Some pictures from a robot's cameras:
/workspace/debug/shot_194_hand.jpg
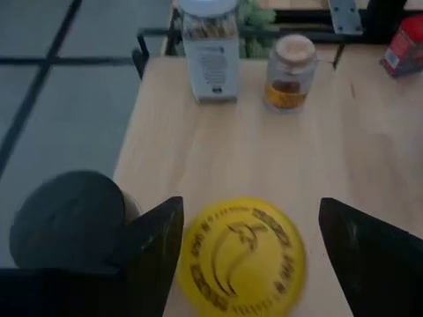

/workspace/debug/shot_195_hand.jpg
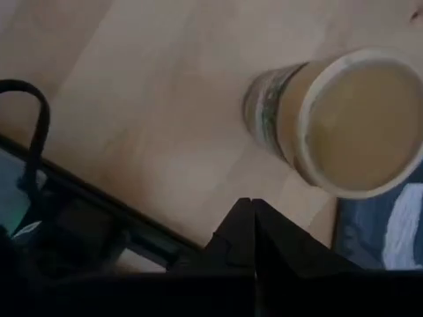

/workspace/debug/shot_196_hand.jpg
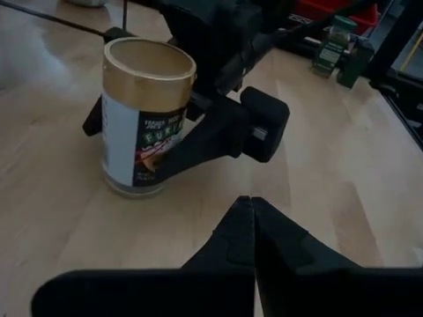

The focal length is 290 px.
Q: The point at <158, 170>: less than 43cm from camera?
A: Yes
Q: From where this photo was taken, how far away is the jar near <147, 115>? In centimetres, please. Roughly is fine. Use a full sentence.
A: The camera's distance to the jar near <147, 115> comes out to 19cm.
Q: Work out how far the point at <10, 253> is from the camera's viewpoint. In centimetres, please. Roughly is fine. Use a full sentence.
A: Relative to the camera, the point at <10, 253> sits at a depth of 19cm.
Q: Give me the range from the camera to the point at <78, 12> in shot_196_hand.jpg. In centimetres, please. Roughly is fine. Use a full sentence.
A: The point at <78, 12> in shot_196_hand.jpg lies at roughly 50cm from the camera.
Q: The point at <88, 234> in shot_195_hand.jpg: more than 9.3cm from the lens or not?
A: Yes
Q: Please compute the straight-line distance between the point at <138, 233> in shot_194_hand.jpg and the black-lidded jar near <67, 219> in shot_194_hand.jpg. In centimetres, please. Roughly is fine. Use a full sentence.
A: The Euclidean distance from the point at <138, 233> in shot_194_hand.jpg to the black-lidded jar near <67, 219> in shot_194_hand.jpg measures 4cm.
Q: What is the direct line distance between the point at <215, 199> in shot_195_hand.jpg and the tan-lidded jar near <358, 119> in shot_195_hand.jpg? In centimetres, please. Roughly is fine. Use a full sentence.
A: The distance of the point at <215, 199> in shot_195_hand.jpg from the tan-lidded jar near <358, 119> in shot_195_hand.jpg is about 14cm.
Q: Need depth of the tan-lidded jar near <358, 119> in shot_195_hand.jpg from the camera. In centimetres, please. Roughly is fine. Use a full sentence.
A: From where the picture was taken, the tan-lidded jar near <358, 119> in shot_195_hand.jpg is about 10cm away.
